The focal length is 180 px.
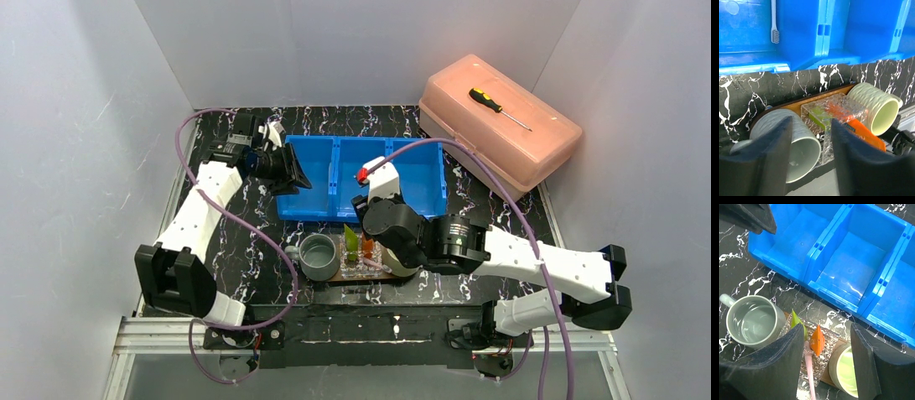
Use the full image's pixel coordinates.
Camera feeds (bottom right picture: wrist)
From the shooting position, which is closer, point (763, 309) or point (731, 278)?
point (763, 309)

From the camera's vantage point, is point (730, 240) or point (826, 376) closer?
point (826, 376)

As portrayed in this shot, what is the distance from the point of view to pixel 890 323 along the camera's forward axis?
1.447 feet

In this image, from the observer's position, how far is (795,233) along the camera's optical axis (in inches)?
19.99

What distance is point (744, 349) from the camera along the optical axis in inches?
16.45

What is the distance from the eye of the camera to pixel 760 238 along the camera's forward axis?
16.78 inches

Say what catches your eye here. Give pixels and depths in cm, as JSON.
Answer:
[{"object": "blue bin", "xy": [889, 330], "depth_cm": 38.5}]

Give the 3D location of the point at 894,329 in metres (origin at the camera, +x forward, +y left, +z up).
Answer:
(0.385, -0.175, -0.062)

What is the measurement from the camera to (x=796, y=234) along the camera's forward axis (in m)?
0.506

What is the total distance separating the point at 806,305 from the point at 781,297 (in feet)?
0.220

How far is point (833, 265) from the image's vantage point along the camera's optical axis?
482 mm

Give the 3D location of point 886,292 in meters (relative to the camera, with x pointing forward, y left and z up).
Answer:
(0.465, -0.188, 0.025)

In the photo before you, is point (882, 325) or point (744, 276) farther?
point (744, 276)

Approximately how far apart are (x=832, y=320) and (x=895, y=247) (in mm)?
223

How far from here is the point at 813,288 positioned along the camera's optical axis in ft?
1.336

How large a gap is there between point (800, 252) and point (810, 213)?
13.6 cm

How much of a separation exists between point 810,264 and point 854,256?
175 millimetres

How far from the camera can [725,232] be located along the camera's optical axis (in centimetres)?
50.4
